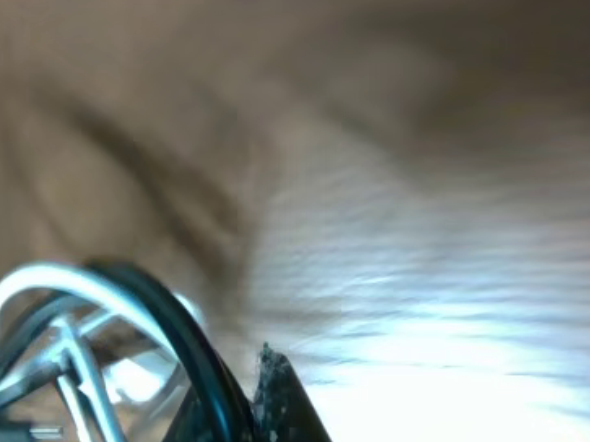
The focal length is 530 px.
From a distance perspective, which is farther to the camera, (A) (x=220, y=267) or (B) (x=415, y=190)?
(A) (x=220, y=267)

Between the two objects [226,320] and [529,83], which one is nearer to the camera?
[529,83]

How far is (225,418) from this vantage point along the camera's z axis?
77 mm

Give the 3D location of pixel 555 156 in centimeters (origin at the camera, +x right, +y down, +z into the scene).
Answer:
(6.5, -1.6, 14.2)

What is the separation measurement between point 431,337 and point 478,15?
90mm

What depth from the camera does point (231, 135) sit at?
0.172 metres

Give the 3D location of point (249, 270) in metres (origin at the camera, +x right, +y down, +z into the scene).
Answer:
(-0.016, 0.017, 0.178)

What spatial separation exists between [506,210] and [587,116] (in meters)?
0.029

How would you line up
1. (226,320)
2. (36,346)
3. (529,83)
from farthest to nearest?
(36,346) > (226,320) > (529,83)

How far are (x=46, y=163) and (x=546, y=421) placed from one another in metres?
0.192

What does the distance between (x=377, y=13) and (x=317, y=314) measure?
0.301ft

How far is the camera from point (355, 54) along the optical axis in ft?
0.508

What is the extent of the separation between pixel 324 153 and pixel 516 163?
0.052 meters

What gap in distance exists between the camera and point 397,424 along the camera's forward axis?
168mm

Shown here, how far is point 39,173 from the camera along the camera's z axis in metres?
0.203

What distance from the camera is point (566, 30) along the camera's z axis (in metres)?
0.137

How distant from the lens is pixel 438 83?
0.488 feet

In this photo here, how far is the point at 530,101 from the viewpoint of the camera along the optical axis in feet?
0.467

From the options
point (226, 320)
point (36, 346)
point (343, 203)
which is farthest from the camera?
point (36, 346)

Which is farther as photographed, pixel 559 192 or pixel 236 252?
pixel 236 252

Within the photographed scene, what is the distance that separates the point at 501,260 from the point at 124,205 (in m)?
0.127

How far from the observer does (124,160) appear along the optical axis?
0.188 m

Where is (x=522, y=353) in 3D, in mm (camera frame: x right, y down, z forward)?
(62, 37, 153)
